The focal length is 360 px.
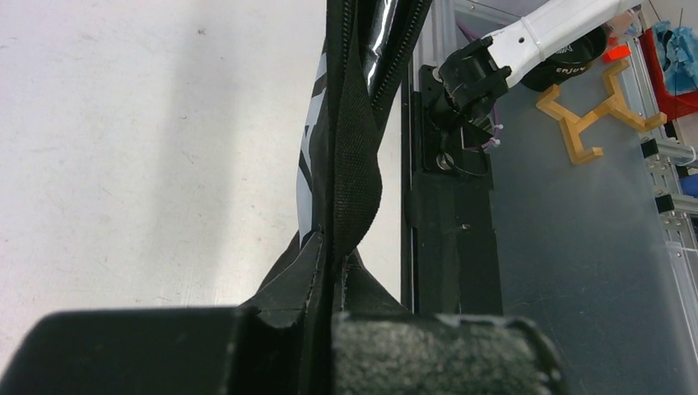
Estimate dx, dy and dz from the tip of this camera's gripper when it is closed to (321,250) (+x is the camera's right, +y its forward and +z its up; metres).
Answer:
(-0.003, -0.033, 0.001)

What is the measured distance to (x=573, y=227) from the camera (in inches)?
23.66

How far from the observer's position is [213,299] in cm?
41.4

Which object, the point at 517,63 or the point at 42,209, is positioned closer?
the point at 42,209

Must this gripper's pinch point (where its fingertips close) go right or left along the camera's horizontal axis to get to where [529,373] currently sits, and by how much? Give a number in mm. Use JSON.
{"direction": "right", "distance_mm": 21}

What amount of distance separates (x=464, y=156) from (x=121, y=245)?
491mm

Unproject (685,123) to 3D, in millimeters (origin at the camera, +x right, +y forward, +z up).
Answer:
(1762, 1835, 412)

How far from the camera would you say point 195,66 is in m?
0.50

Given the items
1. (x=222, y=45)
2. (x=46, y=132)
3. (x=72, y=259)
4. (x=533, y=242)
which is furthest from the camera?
(x=533, y=242)

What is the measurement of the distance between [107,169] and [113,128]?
5.4cm

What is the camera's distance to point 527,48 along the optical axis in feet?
1.46

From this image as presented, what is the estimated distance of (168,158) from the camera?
0.45 metres

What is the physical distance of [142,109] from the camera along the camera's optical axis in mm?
457

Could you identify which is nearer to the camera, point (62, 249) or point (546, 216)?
point (62, 249)

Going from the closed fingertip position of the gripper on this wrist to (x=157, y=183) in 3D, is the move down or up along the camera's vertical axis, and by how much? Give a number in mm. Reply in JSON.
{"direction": "up", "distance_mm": 39}

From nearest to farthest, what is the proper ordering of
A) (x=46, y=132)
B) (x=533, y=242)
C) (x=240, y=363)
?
(x=240, y=363)
(x=46, y=132)
(x=533, y=242)

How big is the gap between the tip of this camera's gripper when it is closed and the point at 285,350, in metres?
0.10

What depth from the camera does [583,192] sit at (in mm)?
633

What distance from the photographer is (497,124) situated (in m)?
0.61

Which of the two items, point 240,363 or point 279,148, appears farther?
point 279,148

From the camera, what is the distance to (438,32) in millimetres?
654

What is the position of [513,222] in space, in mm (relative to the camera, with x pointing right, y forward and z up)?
(266, 567, -33)

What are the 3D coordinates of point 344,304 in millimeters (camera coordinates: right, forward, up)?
(-1, 79, -23)

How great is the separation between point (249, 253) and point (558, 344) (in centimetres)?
46.5

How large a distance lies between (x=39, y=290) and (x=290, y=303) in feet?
1.41

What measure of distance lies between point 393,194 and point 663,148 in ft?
1.95

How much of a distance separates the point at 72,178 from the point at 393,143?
0.42 metres
